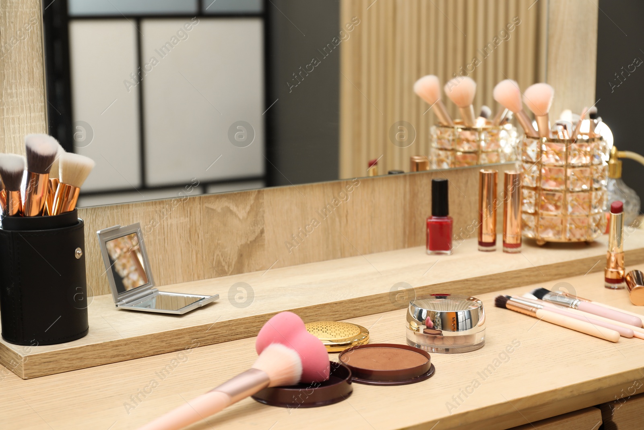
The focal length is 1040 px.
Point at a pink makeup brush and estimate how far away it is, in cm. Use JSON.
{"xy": [575, 316], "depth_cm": 100.9}
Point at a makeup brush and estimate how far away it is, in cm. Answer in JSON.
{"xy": [557, 319], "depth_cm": 100.9}
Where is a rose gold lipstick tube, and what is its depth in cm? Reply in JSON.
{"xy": [615, 250], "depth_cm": 111.3}
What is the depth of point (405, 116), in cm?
120.3
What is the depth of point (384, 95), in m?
1.18
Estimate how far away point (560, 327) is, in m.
1.01
